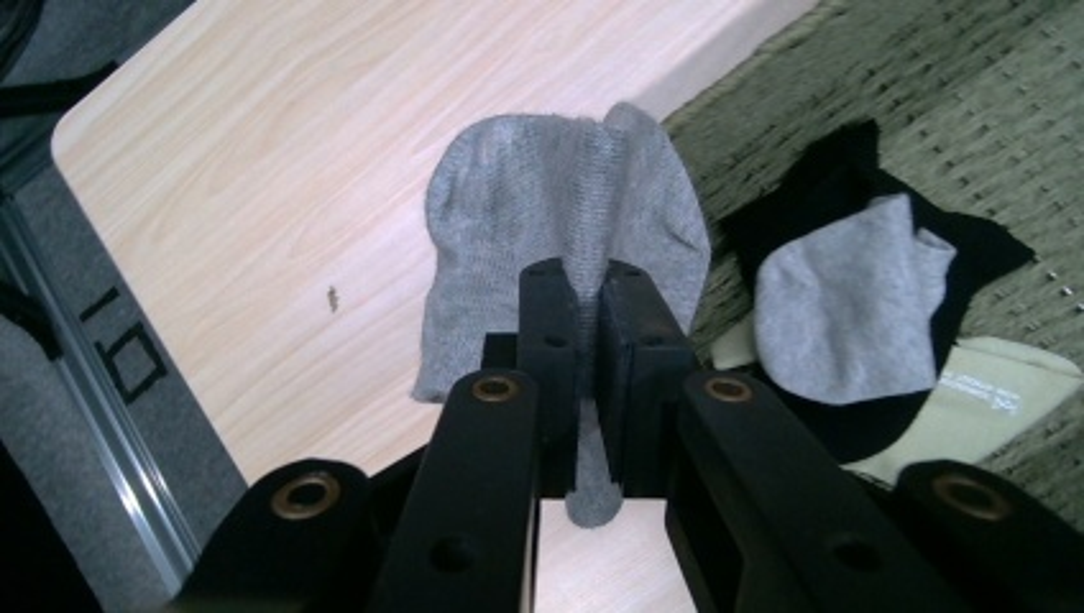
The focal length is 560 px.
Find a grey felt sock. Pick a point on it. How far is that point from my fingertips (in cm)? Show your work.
Where the fingertips would meet: at (591, 316), depth ≈ 11.2 cm
Grey felt sock: at (852, 279), depth ≈ 23.3 cm
Forward = object depth − fingertip depth = 23.3 − 11.2 = 12.1 cm
Right of the fingertips ≈ 12.1 cm
Down from the fingertips ≈ -1.3 cm
Straight-line distance = √(forward² + right² + down²) = √(12.1² + 12.1² + (-1.3)²) = 17.2 cm
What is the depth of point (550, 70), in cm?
32.4
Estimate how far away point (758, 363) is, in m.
0.257
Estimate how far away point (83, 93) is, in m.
1.088
